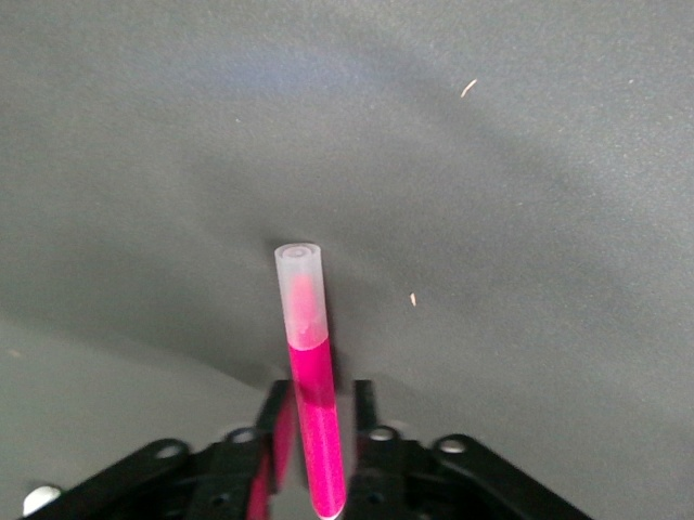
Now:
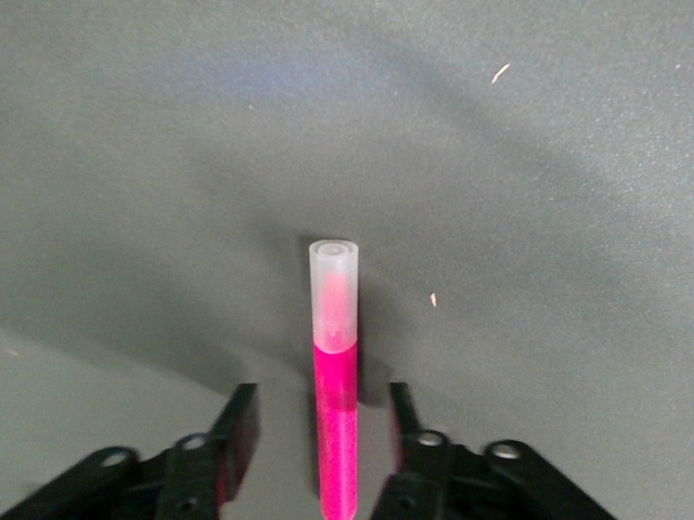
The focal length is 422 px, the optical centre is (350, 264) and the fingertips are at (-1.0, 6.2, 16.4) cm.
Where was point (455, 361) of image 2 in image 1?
[435, 357]
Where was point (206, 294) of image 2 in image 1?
[198, 295]
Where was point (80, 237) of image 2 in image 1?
[80, 244]
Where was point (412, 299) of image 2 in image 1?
[393, 299]
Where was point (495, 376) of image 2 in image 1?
[473, 371]
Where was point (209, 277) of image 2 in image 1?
[201, 280]
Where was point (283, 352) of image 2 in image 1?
[270, 348]
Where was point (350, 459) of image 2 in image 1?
[335, 451]
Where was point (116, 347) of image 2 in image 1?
[114, 346]
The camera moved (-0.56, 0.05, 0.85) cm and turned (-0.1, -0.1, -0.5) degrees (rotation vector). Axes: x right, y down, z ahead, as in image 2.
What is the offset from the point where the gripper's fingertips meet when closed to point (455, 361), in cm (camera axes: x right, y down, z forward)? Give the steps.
Same point in image 1: (435, 357)
Lens distortion: small
With the camera's turn undone = (435, 357) rotated by (0.1, 0.1, 0.5) degrees = (435, 357)
Parallax in x = 435 - 455 = -20 px
Pixels from centre = 435 - 350 = 85 px
Depth = (focal length * move right - pixels from centre * move ahead) / parallax = (422 * (-0.56) - 85 * 0.85) / (-20) = (-236.32 - 72.25) / (-20) = -308.57 / (-20) = 15.4 cm
Right of the camera = (x - centre x) * depth / focal length = (455 - 350) * 15.4 / 422 = 3.8 cm
Down from the camera = (y - centre y) * depth / focal length = (361 - 264) * 15.4 / 422 = 3.5 cm
From the fingertips = (right, down, depth) - fingertips = (3.8, 3.5, 15.4) - (-1.0, 6.2, 16.4) = (4.8, -2.7, -1.0) cm
Between the fingers? no
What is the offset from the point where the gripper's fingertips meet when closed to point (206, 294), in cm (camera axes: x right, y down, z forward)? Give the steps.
Same point in image 1: (198, 295)
Lens distortion: small
With the camera's turn undone = (198, 295) rotated by (0.1, 0.1, 0.5) degrees = (199, 293)
Parallax in x = 199 - 206 = -7 px, too small to triangulate
Depth by eye ≈ 15.1 cm
Right of the camera = (x - centre x) * depth / focal length = (206 - 350) * 15.1 / 422 = -5.2 cm
Down from the camera = (y - centre y) * depth / focal length = (294 - 264) * 15.1 / 422 = 1.1 cm
From the fingertips = (right, down, depth) - fingertips = (-5.2, 1.1, 15.1) - (-1.0, 6.2, 16.4) = (-4.2, -5.1, -1.3) cm
Between the fingers? no
